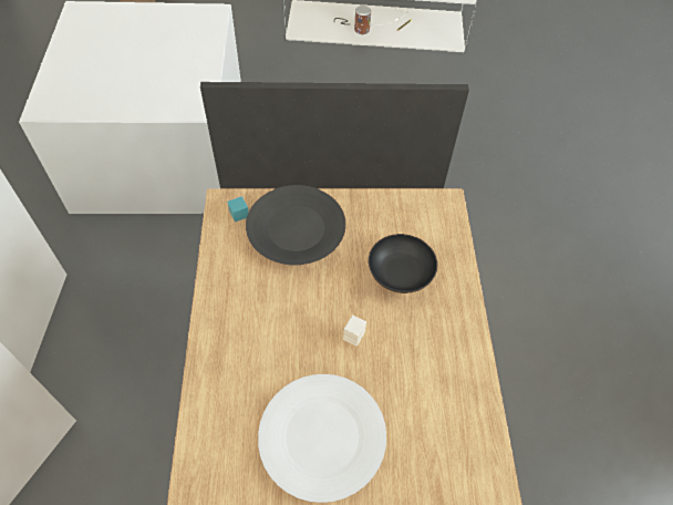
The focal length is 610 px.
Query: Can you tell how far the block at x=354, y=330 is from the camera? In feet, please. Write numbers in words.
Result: Four feet
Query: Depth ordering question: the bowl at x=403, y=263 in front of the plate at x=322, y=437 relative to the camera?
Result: No
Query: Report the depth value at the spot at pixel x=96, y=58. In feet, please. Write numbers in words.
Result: Seven feet
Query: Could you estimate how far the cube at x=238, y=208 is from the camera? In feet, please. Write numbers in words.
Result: Four feet
